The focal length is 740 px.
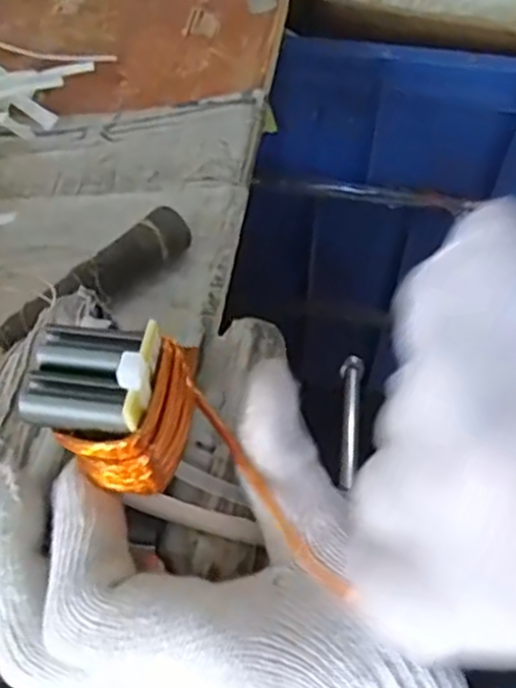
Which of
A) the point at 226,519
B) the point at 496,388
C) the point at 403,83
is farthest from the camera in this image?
the point at 403,83

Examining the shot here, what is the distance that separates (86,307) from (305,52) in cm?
52.4

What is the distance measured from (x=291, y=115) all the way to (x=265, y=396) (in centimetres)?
62.3

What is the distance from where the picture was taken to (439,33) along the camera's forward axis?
2.397 ft

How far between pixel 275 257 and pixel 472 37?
0.418 m

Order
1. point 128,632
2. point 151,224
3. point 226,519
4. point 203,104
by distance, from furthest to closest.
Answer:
point 203,104, point 151,224, point 226,519, point 128,632

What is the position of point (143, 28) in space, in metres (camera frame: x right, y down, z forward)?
(-0.090, -0.247, 0.584)

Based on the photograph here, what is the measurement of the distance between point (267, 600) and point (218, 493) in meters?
0.044

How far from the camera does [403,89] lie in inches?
28.95

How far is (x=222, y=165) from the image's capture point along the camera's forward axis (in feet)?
1.634

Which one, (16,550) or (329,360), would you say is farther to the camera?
(329,360)

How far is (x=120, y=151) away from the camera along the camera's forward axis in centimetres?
50.6

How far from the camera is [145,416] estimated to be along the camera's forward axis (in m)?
0.205

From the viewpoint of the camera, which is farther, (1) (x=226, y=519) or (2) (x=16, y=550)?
(1) (x=226, y=519)

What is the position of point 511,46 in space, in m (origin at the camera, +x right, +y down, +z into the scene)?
(0.242, -0.284, 0.717)

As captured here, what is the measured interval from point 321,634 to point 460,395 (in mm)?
98

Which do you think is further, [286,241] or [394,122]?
[286,241]

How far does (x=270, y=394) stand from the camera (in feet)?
0.756

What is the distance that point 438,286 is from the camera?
166 millimetres

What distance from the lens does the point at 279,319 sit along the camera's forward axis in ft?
3.612

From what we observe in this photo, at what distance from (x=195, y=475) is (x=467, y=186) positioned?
66.5cm

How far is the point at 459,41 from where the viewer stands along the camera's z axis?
729 mm

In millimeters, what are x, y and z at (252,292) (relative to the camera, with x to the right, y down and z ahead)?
(-9, -75, 1083)
